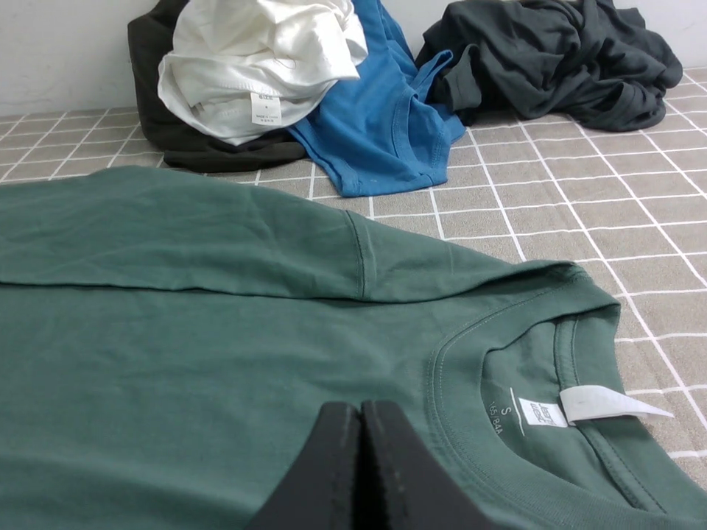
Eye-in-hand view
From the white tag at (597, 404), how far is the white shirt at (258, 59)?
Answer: 41.2 cm
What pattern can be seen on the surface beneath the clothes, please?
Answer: A grid of white lines
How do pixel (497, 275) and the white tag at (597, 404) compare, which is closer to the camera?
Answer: the white tag at (597, 404)
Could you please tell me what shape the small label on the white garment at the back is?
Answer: The label is roughly rectangular.
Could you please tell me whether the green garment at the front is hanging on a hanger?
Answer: No, it is lying flat.
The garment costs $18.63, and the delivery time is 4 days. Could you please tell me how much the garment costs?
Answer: $18.63
